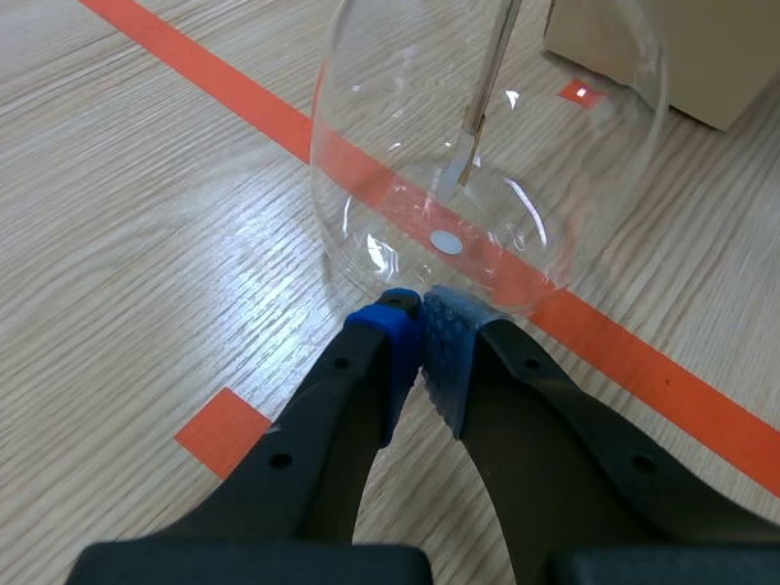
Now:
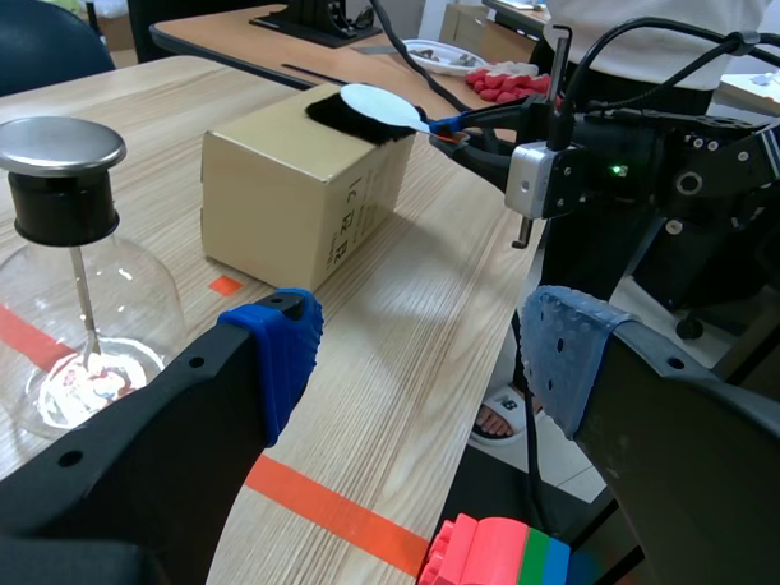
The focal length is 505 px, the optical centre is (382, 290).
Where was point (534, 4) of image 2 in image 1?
out of view
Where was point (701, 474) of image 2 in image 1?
on the gripper
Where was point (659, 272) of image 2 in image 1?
out of view
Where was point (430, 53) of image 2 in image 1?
out of view
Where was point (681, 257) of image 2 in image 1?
out of view
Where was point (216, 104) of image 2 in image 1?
out of view
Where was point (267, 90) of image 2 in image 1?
out of view
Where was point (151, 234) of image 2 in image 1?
[460, 7]
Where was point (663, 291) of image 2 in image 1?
out of view
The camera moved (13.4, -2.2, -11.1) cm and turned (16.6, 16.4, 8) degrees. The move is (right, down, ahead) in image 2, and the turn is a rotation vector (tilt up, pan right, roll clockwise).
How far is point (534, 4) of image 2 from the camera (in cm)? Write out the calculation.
In image 1: out of view, so can't triangulate
Depth by eye ≈ 184.0 cm
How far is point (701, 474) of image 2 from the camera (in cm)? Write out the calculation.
In image 1: it moves with the camera, so can't triangulate
Depth by eye ≈ 7.9 cm
